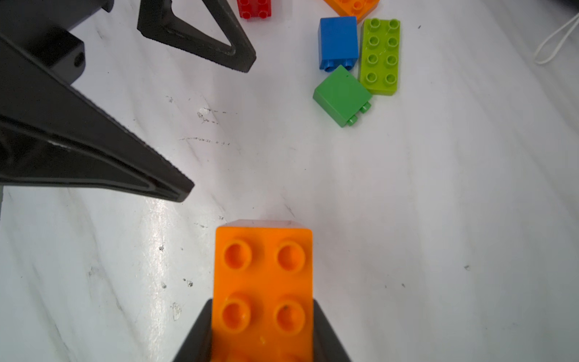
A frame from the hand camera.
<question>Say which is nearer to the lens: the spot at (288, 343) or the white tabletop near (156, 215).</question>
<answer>the spot at (288, 343)</answer>
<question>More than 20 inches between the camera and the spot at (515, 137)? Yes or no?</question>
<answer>no</answer>
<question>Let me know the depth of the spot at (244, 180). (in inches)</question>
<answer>8.5 inches</answer>
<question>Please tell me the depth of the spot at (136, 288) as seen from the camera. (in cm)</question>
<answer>20.1 centimetres</answer>
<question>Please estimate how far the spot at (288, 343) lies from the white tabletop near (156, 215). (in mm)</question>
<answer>186 millimetres</answer>
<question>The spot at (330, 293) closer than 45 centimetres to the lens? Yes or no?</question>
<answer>yes</answer>
